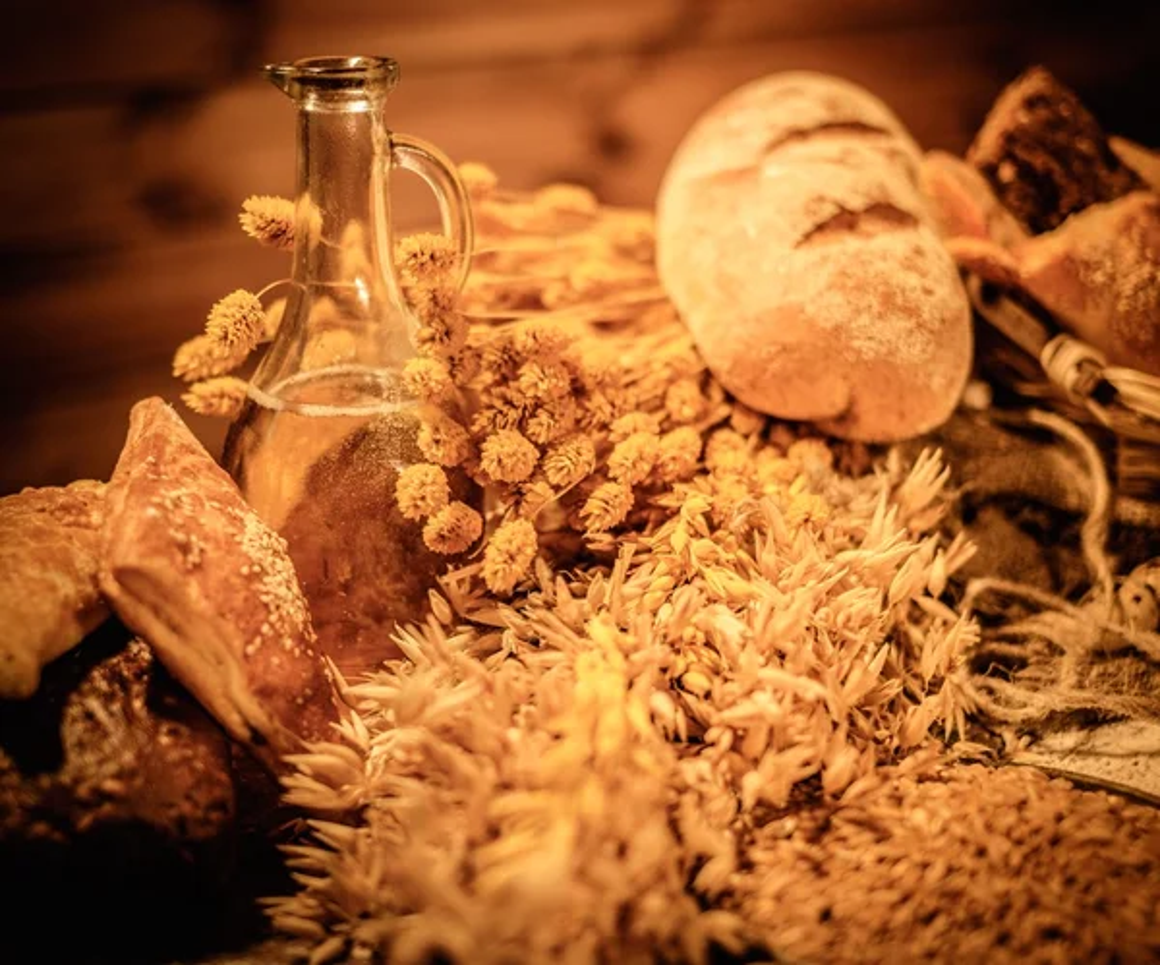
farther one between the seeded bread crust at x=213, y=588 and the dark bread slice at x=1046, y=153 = the dark bread slice
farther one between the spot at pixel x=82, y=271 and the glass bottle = the spot at pixel x=82, y=271
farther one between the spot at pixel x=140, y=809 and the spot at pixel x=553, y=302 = the spot at pixel x=553, y=302
